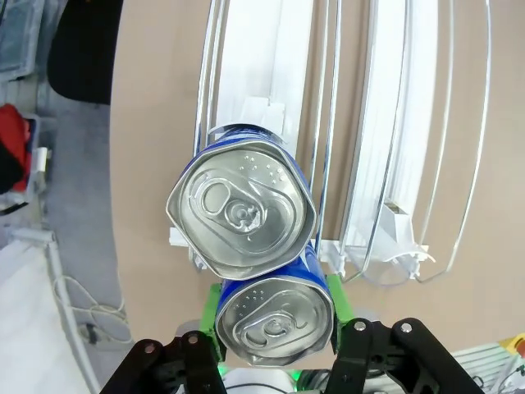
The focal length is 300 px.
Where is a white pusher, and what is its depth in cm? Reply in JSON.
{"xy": [264, 111], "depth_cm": 21.5}
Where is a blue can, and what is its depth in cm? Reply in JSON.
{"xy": [276, 330], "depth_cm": 11.4}
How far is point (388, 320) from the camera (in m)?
0.296
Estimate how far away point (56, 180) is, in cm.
113.8
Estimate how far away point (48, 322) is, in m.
1.174
